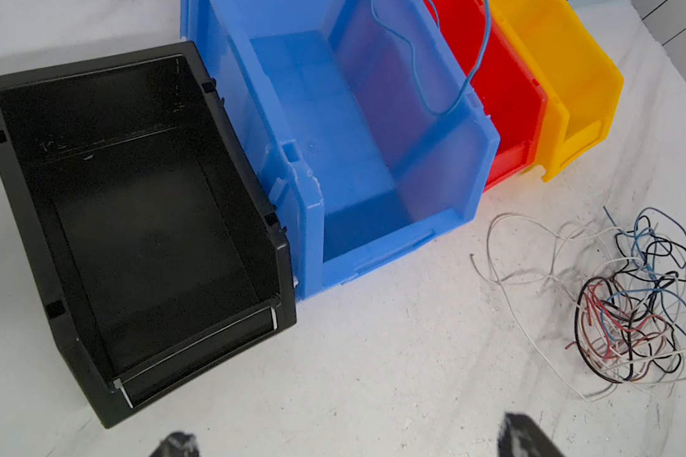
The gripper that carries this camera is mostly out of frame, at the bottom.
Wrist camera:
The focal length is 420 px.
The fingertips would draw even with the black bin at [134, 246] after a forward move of 7.1 inches.
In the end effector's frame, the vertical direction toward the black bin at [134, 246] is down.
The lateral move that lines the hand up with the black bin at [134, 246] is 5.1 inches to the left.
